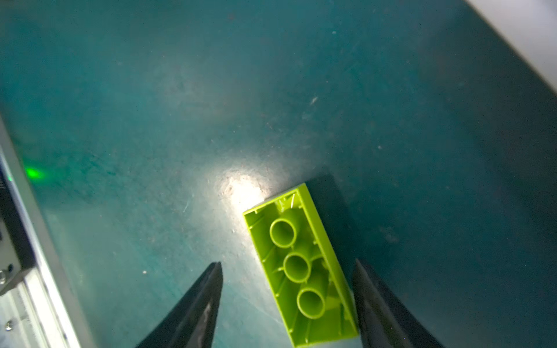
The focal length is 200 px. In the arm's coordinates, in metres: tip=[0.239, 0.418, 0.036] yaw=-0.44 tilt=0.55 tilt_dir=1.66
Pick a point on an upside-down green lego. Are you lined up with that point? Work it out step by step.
Upside-down green lego: pixel (301, 271)
Where the gripper would land: (277, 271)
Error right in the picture ≈ 0.011 m
Error up in the picture ≈ 0.002 m
Picture right, in the arm's axes = (cos(yaw), sin(yaw)) = (cos(-0.44), sin(-0.44)) = (0.905, -0.426)
Picture up, in the arm's axes = (-sin(yaw), cos(yaw)) = (0.426, 0.905)
Move = error right * picture right + error up * picture up = 0.011 * (0.905, -0.426) + 0.002 * (0.426, 0.905) = (0.011, -0.003) m
Target = tip + move = (0.239, 0.418) + (0.011, -0.003) = (0.250, 0.415) m
Length of the move = sqrt(0.011^2 + (-0.003)^2) = 0.011 m
Lined up (within 0.02 m)? 0.011 < 0.02, so yes
